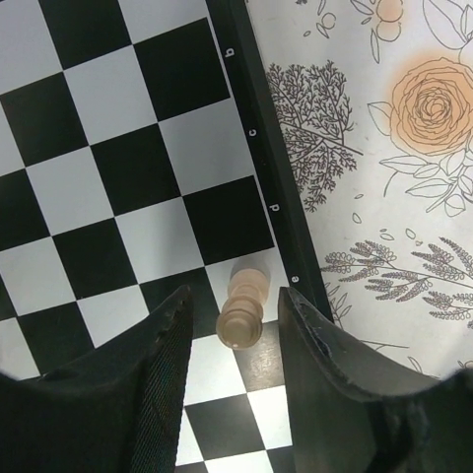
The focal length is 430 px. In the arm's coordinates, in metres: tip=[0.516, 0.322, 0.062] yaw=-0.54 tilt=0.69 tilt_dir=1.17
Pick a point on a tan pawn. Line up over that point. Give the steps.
Tan pawn: at (238, 320)
Spot straight below the gripper: (238, 287)
Gap right in the picture ≈ 0.001 m
Gap up in the picture ≈ -0.006 m
Picture right, in the arm's axes = (cos(yaw), sin(yaw)) = (cos(-0.54), sin(-0.54)) = (0.858, -0.514)
Picture up, in the arm's axes = (-sin(yaw), cos(yaw)) = (0.514, 0.858)
Move = gap right × picture right + gap up × picture up = 0.001 × (0.858, -0.514) + (-0.006) × (0.514, 0.858) = (-0.002, -0.006) m
Target = tip + move = (0.516, 0.322) + (-0.002, -0.006) = (0.514, 0.316) m
Distance to move = √((-0.002)² + (-0.006)²) = 0.006 m
Lined up to begin with (within 0.02 m)? 0.006 < 0.02, so yes
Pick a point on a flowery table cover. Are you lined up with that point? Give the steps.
Flowery table cover: at (462, 105)
Spot straight below the gripper: (238, 287)
Gap right in the picture ≈ 0.088 m
Gap up in the picture ≈ 0.067 m
Picture right, in the arm's axes = (cos(yaw), sin(yaw)) = (cos(-0.54), sin(-0.54)) = (0.858, -0.514)
Picture up, in the arm's axes = (-sin(yaw), cos(yaw)) = (0.514, 0.858)
Move = gap right × picture right + gap up × picture up = 0.088 × (0.858, -0.514) + 0.067 × (0.514, 0.858) = (0.110, 0.012) m
Target = tip + move = (0.516, 0.322) + (0.110, 0.012) = (0.626, 0.334) m
Distance to move = √(0.110² + 0.012²) = 0.111 m
Lined up (within 0.02 m)? 0.111 ≥ 0.02, so no
